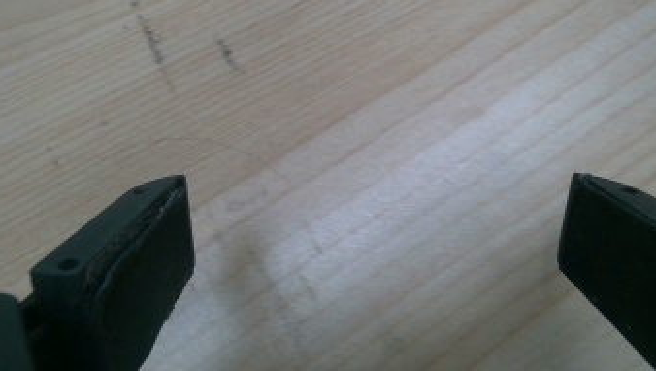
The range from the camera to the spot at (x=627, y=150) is 0.119 meters.
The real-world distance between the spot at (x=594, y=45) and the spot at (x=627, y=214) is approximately 0.080 meters.
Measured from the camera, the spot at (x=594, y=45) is 0.129 meters away.
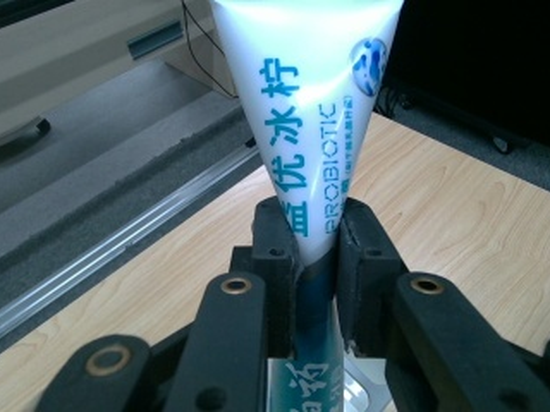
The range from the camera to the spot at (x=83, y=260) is 1.160 meters.
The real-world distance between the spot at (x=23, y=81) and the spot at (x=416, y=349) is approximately 1.350 meters.
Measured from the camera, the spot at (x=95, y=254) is 1.175 meters away.
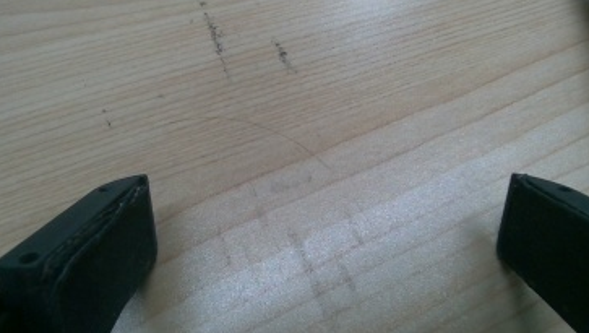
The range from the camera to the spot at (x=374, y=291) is 0.092 meters.
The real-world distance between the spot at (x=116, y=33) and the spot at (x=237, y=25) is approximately 0.047 meters.
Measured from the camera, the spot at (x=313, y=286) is 0.093 meters away.
